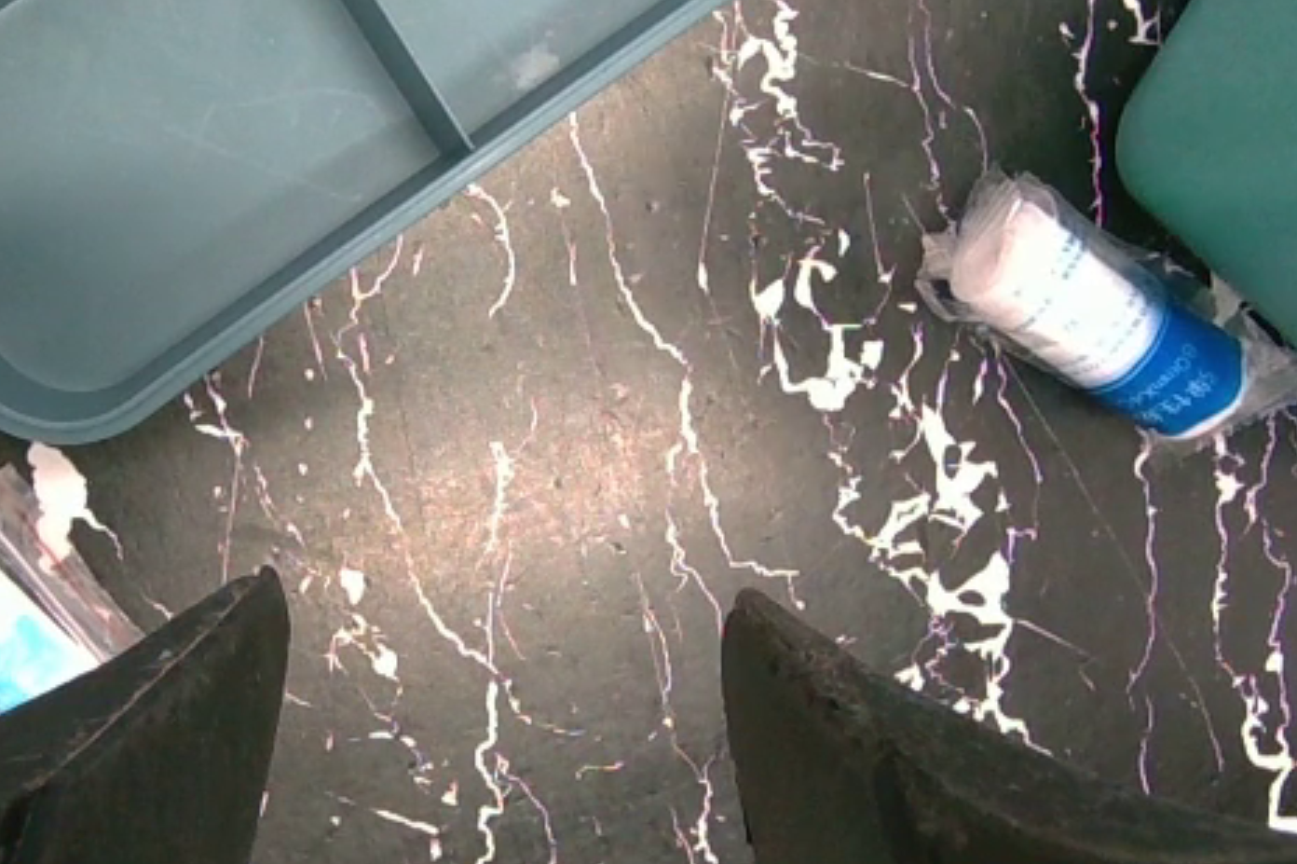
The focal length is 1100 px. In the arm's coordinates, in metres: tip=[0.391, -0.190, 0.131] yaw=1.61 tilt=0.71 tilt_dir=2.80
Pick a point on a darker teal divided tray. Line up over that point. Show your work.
Darker teal divided tray: pixel (99, 65)
Where the gripper would land: (359, 448)
Offset right in the picture ≈ -0.051 m
Offset up in the picture ≈ 0.082 m
Picture right, in the arm's axes = (cos(yaw), sin(yaw)) = (cos(1.61), sin(1.61)) = (-0.039, 0.999)
Picture up, in the arm's axes = (-sin(yaw), cos(yaw)) = (-0.999, -0.039)
Move = offset right × picture right + offset up × picture up = -0.051 × (-0.039, 0.999) + 0.082 × (-0.999, -0.039) = (-0.080, -0.054) m
Goal = tip + move = (0.391, -0.190) + (-0.080, -0.054) = (0.311, -0.244) m
Length of the move = √((-0.080)² + (-0.054)²) = 0.097 m
Lined up before the move (within 0.02 m)? 0.097 ≥ 0.02, so no
